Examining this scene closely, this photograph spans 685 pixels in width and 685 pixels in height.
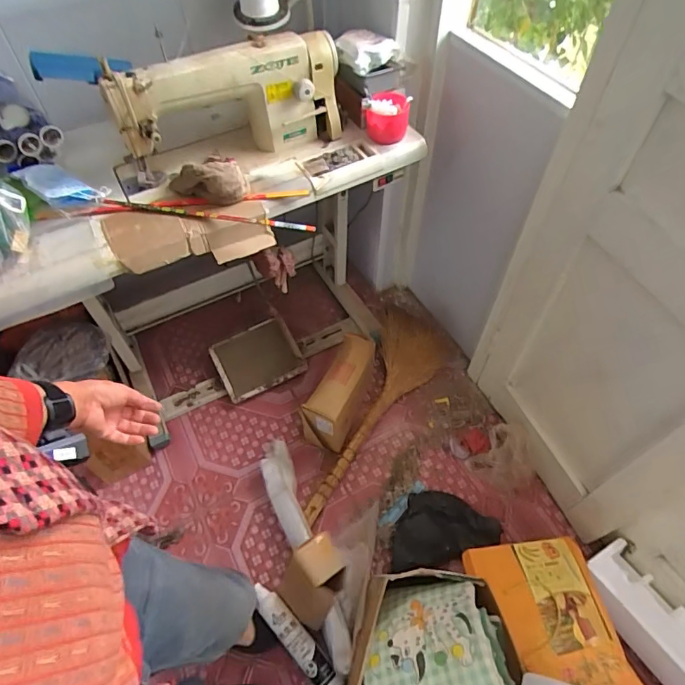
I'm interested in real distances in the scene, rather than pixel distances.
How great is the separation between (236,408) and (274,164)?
2.575 feet

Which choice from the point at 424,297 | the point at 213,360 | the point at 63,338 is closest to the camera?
the point at 63,338

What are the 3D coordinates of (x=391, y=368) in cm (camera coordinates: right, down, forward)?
(15.8, 8.5, 151.5)

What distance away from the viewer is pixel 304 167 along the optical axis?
1.057 meters

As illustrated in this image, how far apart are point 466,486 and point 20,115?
1460 millimetres

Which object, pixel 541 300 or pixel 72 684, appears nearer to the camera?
pixel 72 684

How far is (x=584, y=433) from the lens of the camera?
1.174 meters

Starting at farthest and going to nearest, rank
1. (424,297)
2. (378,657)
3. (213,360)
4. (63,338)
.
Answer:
1. (424,297)
2. (213,360)
3. (63,338)
4. (378,657)

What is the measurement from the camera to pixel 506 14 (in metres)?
1.183

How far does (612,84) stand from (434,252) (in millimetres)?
883

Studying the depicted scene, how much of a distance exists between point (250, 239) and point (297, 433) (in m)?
0.675

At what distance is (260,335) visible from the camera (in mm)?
1585

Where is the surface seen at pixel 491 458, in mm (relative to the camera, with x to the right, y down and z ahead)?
(433, 337, 1357)

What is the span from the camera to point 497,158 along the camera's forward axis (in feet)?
4.252

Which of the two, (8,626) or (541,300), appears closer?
(8,626)

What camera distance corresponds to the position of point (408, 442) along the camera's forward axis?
56.10 inches

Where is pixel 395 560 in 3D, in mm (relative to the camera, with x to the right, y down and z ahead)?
(139, 573, 1231)

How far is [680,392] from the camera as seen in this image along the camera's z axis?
2.843 feet

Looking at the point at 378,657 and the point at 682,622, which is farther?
the point at 682,622

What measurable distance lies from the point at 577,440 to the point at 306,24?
1.244 meters

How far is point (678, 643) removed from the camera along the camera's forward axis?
40.00 inches

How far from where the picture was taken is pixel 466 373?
5.087ft

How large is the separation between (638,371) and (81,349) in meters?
1.363
